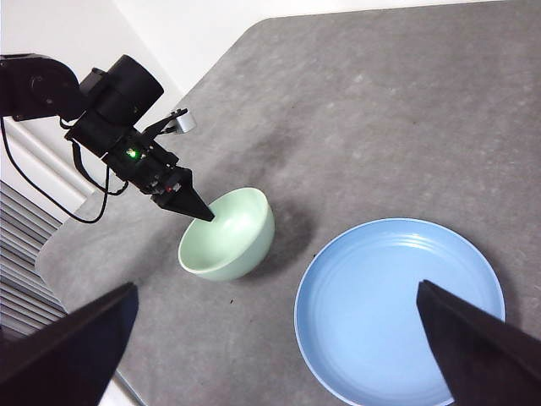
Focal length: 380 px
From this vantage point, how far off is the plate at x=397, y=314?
385 mm
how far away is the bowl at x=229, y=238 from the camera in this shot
533 mm
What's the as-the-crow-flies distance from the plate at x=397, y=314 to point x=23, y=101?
430 mm
